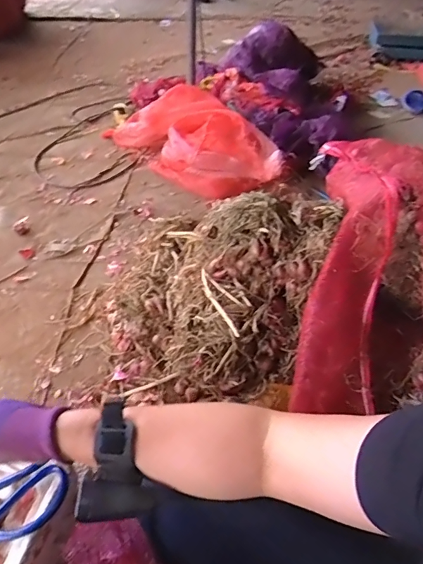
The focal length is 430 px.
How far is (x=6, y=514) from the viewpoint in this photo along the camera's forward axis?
44.8cm

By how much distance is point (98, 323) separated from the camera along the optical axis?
1068 mm

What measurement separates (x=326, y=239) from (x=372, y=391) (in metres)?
0.33

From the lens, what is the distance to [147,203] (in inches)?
56.74

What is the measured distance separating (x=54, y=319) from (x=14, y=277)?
206 millimetres

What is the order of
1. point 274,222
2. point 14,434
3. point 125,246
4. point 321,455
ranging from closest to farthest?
1. point 321,455
2. point 14,434
3. point 274,222
4. point 125,246

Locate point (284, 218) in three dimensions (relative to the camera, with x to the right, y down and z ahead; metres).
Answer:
(0.156, -0.136, 0.917)

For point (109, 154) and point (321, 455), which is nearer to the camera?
point (321, 455)

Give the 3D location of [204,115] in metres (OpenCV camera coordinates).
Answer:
(-0.023, -0.579, 1.483)

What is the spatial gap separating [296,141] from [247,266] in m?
0.90

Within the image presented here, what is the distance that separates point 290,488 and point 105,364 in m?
0.69

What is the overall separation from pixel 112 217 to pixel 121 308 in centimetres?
44.8

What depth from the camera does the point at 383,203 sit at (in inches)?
34.89

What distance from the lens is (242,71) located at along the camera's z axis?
180.0 cm

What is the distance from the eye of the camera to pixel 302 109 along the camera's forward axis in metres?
1.73

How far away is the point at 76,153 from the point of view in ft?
5.30

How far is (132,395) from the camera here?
91.5cm

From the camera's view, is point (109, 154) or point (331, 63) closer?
point (109, 154)

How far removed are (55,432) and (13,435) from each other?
0.125ft

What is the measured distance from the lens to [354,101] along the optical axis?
2220mm

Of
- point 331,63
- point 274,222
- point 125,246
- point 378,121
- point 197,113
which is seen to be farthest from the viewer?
point 331,63

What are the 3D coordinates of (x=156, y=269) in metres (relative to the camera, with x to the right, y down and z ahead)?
(-0.146, -0.034, 1.124)

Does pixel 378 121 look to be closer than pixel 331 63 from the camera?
Yes
